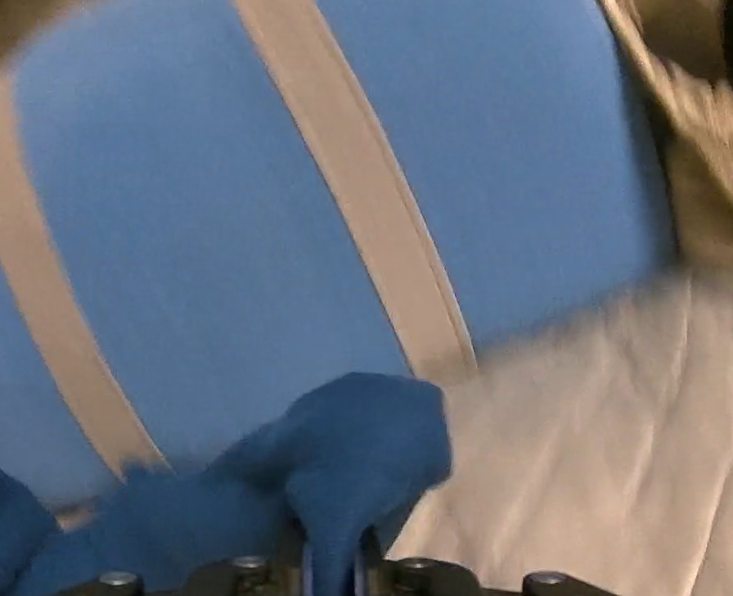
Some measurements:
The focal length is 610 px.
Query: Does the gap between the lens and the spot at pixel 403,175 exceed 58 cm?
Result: no
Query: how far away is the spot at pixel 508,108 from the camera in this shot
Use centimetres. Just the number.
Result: 33.6
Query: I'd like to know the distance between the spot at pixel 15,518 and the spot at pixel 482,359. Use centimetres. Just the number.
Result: 33.7
